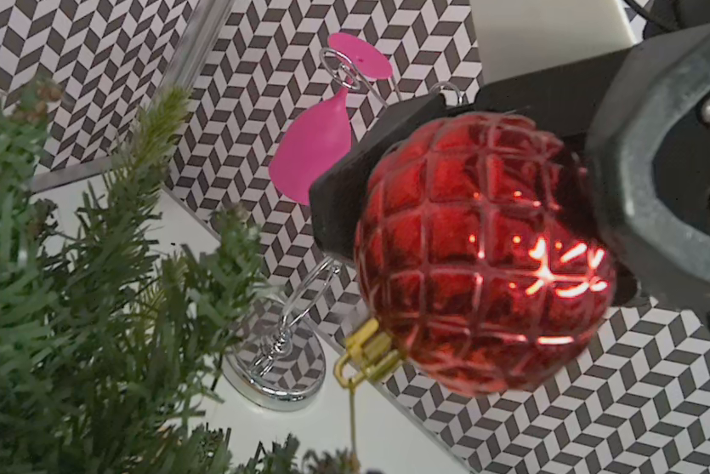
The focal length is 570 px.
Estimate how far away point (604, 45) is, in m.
0.18
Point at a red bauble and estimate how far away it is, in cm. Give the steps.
Location: (485, 284)
Opposite edges: (365, 296), (582, 219)
Apparent size = √((582 - 365)² + (296 - 219)²) = 230 px
Real size ≈ 4.6 cm
Distance = focal length · real size / apparent size = 570 · 4.6 / 230 = 11.4 cm
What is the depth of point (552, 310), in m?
0.11
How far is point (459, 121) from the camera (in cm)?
12.7
